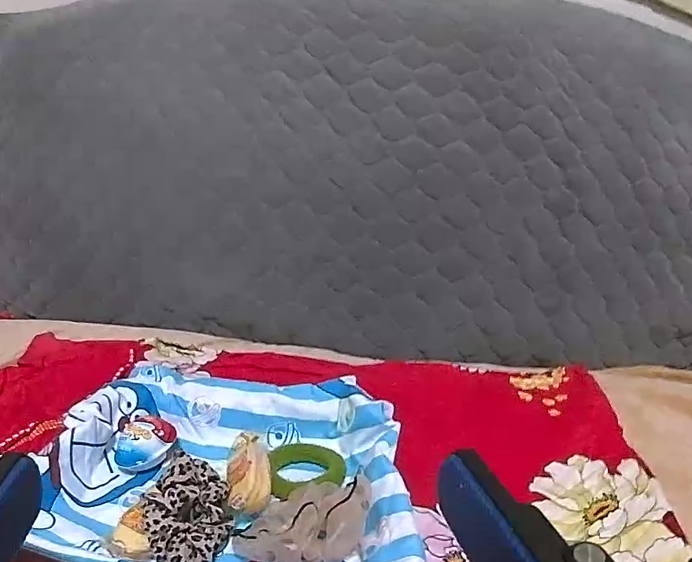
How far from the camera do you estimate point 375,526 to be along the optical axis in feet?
1.089

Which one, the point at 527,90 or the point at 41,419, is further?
the point at 527,90

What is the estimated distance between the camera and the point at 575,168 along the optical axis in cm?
68.0

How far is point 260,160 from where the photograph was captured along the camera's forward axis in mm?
690

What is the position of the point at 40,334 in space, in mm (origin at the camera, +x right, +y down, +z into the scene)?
(-463, 79, 630)

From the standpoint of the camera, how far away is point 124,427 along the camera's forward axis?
0.417m

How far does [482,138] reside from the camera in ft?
2.217

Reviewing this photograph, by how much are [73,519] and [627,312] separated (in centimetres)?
81.6

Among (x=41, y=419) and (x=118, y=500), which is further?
(x=41, y=419)

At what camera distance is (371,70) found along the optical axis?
0.667 metres

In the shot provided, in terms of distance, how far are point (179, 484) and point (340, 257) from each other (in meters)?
0.443

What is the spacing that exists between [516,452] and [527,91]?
0.512 m

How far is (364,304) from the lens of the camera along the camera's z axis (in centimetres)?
72.1

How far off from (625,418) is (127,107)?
0.845m

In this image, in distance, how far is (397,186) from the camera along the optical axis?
0.692 m

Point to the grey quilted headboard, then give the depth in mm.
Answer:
(405, 175), 689 mm

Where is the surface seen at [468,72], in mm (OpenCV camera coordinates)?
(195, -309, 662)

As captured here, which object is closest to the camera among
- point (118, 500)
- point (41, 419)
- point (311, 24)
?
point (118, 500)
